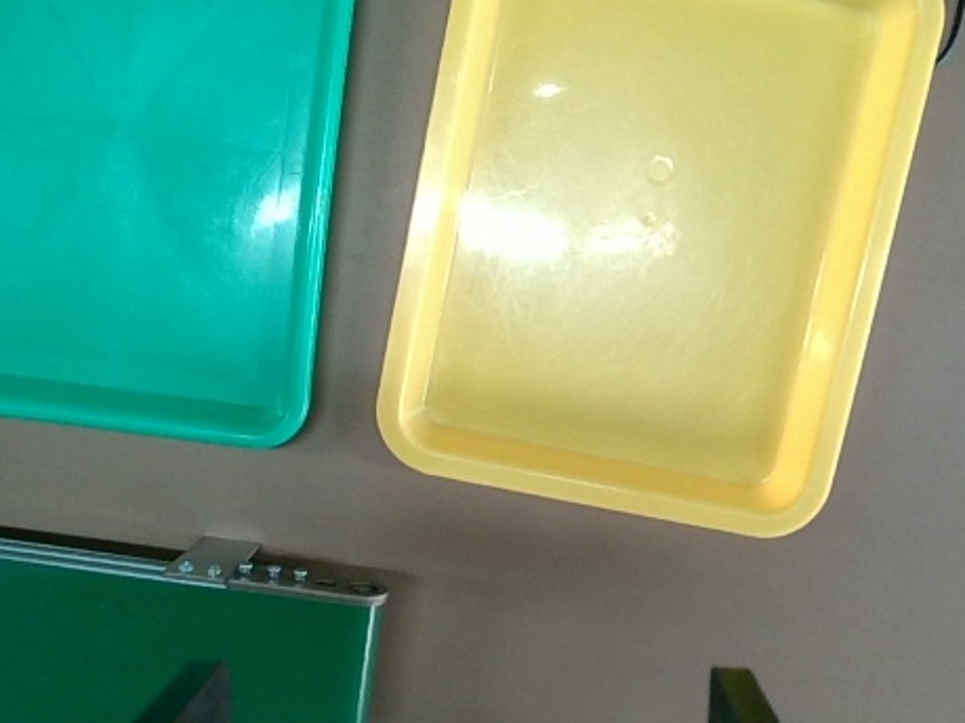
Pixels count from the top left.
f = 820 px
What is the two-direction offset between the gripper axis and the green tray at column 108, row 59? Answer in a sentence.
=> The alignment correction needed for the green tray at column 108, row 59 in gripper coordinates is 8.9 inches left and 8.3 inches up.
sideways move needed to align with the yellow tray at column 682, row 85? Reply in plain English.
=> Roughly 4.0 inches right for the yellow tray at column 682, row 85.
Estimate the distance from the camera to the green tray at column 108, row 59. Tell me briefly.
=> Around 18.0 inches.
